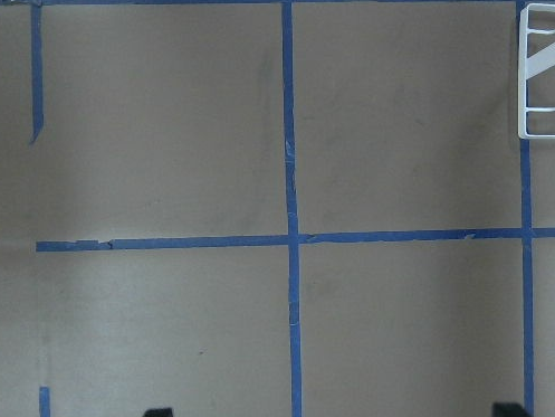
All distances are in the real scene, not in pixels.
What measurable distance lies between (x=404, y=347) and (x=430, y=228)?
0.123 metres

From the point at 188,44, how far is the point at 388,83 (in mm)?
200

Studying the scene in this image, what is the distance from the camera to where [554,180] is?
0.524 m

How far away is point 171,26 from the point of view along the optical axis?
20.24 inches

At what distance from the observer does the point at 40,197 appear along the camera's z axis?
1.673ft

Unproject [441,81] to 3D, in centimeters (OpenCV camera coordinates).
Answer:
(16.4, -12.7, 52.2)

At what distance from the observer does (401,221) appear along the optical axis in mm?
520

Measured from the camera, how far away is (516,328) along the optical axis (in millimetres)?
522

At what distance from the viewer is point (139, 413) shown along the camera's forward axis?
0.510 metres

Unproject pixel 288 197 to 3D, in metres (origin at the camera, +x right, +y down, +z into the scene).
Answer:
(0.011, -0.011, 0.517)

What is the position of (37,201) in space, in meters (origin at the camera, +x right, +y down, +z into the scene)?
(-0.233, -0.006, 0.510)

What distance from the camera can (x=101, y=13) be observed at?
512mm

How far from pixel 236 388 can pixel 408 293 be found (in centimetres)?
19.8

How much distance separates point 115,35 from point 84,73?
0.156 ft

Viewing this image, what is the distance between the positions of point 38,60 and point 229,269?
0.894 feet

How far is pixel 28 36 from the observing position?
51.0cm

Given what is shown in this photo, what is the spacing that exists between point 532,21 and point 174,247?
424mm

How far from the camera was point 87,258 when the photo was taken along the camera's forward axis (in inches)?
20.11
